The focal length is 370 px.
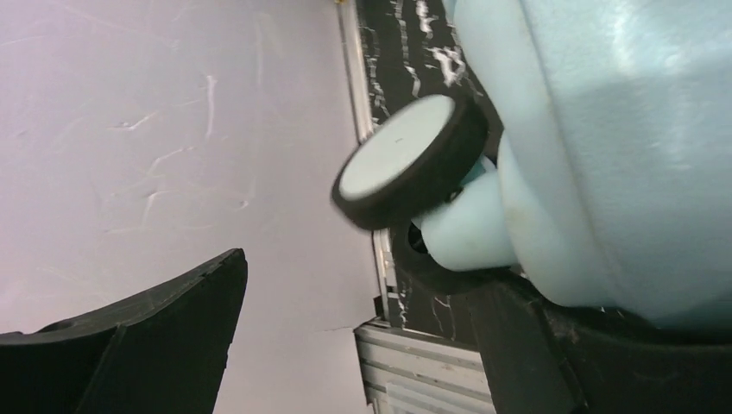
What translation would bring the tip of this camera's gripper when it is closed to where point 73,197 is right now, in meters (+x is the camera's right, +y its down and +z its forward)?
(-0.202, -0.027, 0.114)

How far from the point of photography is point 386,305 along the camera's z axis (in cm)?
47.1

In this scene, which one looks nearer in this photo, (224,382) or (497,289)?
(497,289)

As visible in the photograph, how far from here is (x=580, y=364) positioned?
69mm

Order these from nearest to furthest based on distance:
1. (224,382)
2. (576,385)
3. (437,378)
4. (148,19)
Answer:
(576,385) → (148,19) → (224,382) → (437,378)

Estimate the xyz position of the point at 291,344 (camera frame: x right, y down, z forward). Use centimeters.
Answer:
(-7.1, 14.0, 38.8)

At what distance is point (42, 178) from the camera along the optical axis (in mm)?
252

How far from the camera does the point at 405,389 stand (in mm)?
419

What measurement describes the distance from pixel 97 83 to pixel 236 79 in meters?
0.118

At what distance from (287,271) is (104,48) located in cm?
24.7

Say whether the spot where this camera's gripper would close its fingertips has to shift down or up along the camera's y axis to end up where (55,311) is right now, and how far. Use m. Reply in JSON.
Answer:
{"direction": "down", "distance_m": 0.052}

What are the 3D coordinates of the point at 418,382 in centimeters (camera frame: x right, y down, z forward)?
(6.4, 18.8, 40.6)

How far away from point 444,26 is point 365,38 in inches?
3.74

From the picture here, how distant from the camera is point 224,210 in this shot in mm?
345

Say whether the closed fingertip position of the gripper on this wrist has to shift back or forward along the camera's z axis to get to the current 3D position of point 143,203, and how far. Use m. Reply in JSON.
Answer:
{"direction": "forward", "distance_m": 0.147}

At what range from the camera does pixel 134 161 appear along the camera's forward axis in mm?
293

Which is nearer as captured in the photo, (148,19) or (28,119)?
(28,119)

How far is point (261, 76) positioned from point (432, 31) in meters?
0.175

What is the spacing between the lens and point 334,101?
454mm

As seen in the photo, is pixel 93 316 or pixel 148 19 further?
pixel 148 19

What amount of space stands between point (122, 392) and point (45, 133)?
0.872ft

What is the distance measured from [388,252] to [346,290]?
68 mm

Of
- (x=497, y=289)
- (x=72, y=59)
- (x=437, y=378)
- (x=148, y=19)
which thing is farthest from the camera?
(x=437, y=378)

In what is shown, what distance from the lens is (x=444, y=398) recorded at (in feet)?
1.258

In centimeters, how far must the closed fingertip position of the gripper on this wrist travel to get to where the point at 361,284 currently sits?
32.7

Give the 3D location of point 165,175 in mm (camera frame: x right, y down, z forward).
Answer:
(-162, -29, 310)

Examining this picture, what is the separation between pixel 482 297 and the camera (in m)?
0.122
